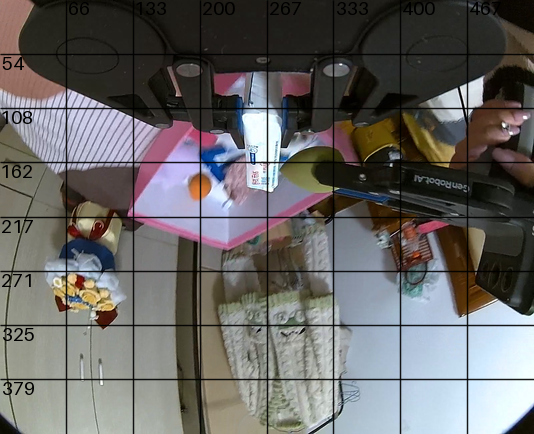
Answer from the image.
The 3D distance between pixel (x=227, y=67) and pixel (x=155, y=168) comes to 10.2 inches.
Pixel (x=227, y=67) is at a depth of 2.2 inches.
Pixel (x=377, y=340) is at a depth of 46.4 inches.
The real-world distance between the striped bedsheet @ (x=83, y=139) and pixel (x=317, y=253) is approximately 38.4 inches.
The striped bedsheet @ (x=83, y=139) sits 13.1 inches from the camera.
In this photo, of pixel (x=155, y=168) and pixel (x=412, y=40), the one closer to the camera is pixel (x=412, y=40).
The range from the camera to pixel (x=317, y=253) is 42.0 inches.
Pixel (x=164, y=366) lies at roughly 29.7 inches from the camera.
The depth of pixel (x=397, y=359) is 40.9 inches.
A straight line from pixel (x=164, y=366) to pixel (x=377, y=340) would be 45.6 inches long.
